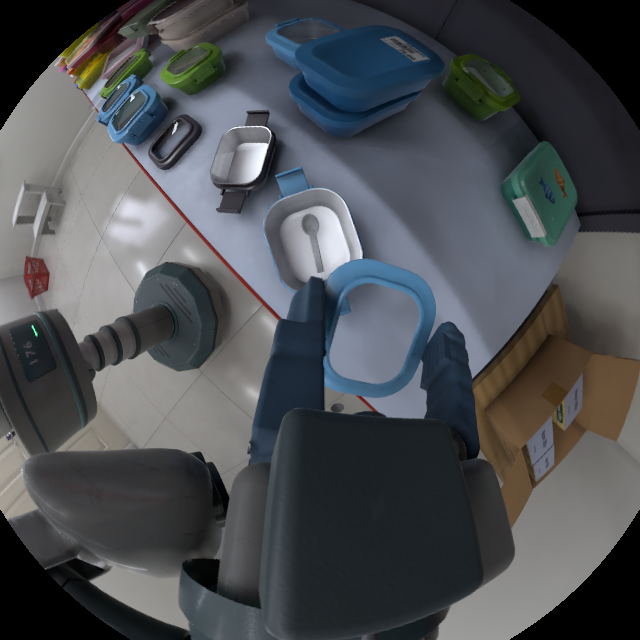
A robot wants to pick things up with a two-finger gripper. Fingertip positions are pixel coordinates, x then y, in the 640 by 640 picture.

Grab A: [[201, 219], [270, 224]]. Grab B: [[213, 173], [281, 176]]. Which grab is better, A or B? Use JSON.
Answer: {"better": "B", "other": "off_balance"}

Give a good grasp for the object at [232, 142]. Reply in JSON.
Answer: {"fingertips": [[209, 188], [276, 190]]}

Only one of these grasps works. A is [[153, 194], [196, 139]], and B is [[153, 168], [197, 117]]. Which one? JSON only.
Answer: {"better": "B", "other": "finger_hits_object"}

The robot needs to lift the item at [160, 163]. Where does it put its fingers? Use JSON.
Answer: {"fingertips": [[155, 169], [199, 118]]}

